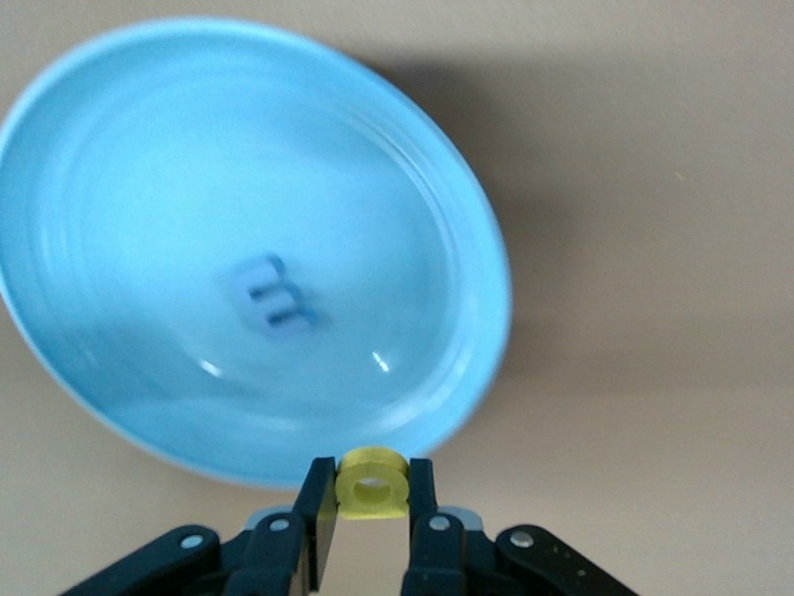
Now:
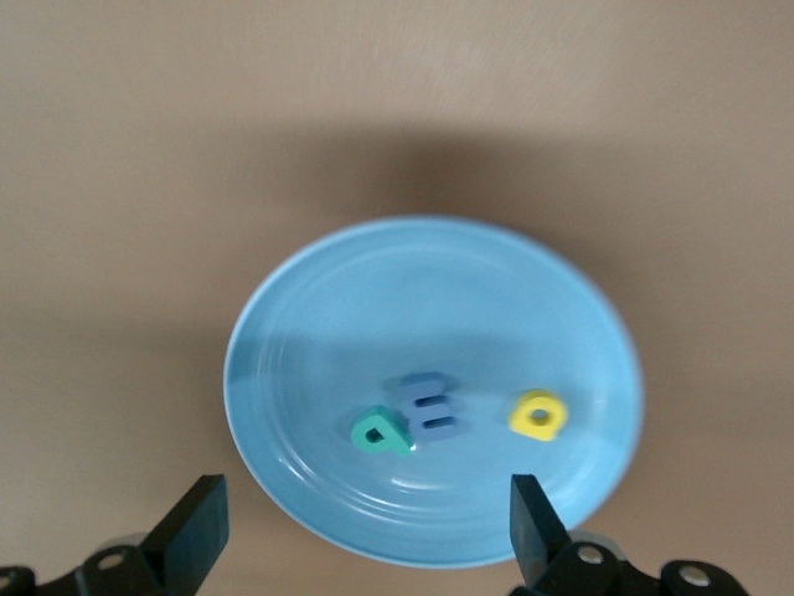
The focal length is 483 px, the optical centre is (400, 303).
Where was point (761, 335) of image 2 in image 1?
[666, 151]
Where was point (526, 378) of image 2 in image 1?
[379, 247]
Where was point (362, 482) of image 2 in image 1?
[225, 401]
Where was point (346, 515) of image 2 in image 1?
[213, 441]
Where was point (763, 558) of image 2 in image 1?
[701, 431]
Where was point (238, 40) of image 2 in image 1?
out of view
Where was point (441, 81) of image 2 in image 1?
out of view
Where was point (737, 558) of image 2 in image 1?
[672, 435]
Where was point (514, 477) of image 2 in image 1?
on the gripper
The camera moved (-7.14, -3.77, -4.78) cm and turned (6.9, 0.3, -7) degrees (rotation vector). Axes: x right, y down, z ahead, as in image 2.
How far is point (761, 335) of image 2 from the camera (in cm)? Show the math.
In image 1: (666, 151)
Lens distortion: small
Corrected for the turn = (666, 151) rotated by (-6.9, -0.3, 7) degrees = (668, 245)
Disparity in x = 668 − 761 = -93 px
Pixels from centre = 668 − 400 = 268 px
Depth = (focal length × move right − pixels from centre × move ahead) / disparity = (483 × (-7.14) − 268 × (-4.78)) / (-93) = (-3448.62 − (-1281.04)) / (-93) = -2167.58 / (-93) = 23.3 cm
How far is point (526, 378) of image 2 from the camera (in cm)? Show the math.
In image 1: (379, 247)
Lens distortion: small
Corrected for the turn = (379, 247) rotated by (-6.9, -0.3, 7) degrees = (380, 303)
Disparity in x = 380 − 526 = -146 px
Pixels from centre = 380 − 400 = -20 px
Depth = (focal length × move right − pixels from centre × move ahead) / disparity = (483 × (-7.14) − (-20) × (-4.78)) / (-146) = (-3448.62 − 95.6) / (-146) = -3544.22 / (-146) = 24.3 cm
